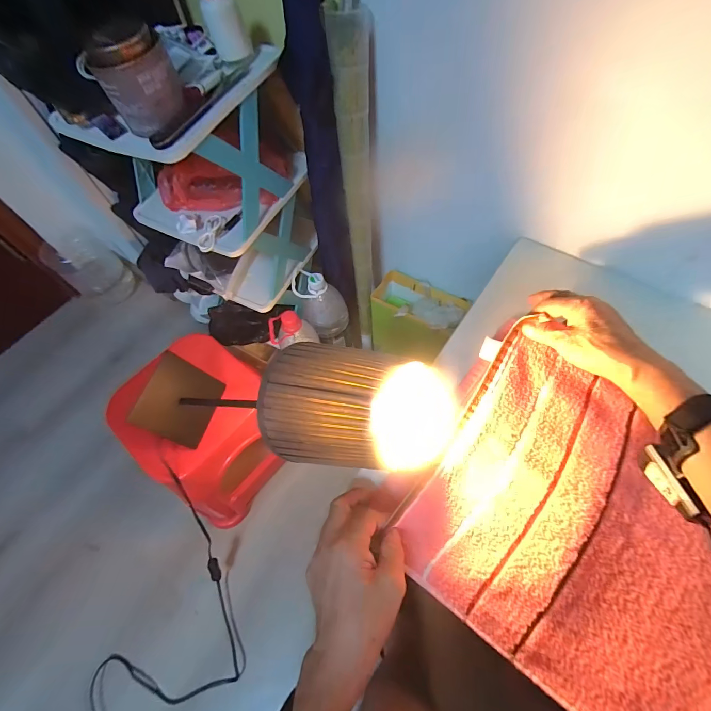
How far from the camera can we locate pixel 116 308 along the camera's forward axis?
1000 millimetres

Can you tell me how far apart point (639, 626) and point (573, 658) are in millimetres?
69

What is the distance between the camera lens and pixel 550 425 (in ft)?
1.345

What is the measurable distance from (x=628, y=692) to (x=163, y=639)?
0.769 m

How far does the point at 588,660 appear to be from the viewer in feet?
1.022

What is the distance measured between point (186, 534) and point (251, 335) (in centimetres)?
44.6

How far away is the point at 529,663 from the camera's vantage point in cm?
31.3

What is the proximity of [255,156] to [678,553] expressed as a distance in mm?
692

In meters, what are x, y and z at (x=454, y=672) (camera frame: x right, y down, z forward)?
(0.187, 0.598, 0.669)

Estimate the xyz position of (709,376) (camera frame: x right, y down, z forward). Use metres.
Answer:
(0.540, 0.032, 0.541)

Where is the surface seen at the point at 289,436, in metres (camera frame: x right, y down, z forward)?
(-0.071, 0.087, 0.379)

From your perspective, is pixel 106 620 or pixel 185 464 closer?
pixel 185 464

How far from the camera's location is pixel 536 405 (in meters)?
0.421

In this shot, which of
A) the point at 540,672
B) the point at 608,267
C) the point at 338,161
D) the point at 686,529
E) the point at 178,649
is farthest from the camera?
the point at 178,649

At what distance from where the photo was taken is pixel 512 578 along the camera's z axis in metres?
0.338

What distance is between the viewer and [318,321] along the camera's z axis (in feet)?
2.607

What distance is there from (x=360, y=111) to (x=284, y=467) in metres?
0.710

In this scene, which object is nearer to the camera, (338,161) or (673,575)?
(673,575)

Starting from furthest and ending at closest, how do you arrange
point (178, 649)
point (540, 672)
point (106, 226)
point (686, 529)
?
point (106, 226) > point (178, 649) > point (686, 529) > point (540, 672)

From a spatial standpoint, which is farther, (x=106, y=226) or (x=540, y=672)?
(x=106, y=226)

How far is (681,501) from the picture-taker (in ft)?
1.000

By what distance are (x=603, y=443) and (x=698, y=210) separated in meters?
0.292

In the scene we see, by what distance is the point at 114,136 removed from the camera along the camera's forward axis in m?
0.463
